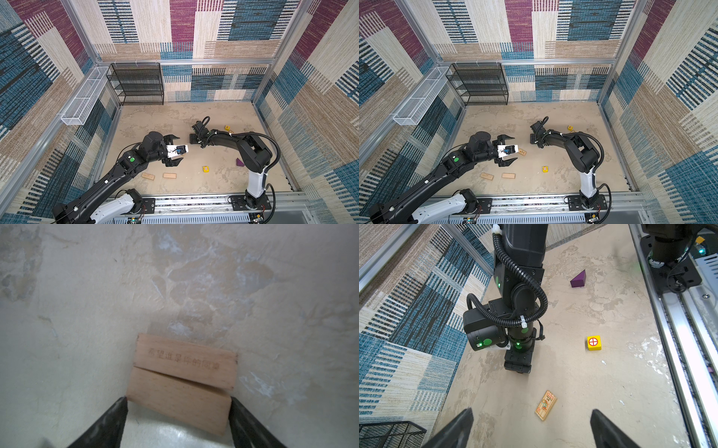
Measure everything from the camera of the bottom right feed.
<question>The gripper should point straight at the colour-printed plank seen at column 545, row 405. How far must it move in each in-plane direction? No need to be exact.</question>
<answer>38 mm right, 204 mm down.</answer>
<question>Please estimate how far the colour-printed plank seen at column 545, row 405 lies ahead of the gripper tips along its pointing axis. No need to be exact.</question>
<answer>141 mm.</answer>
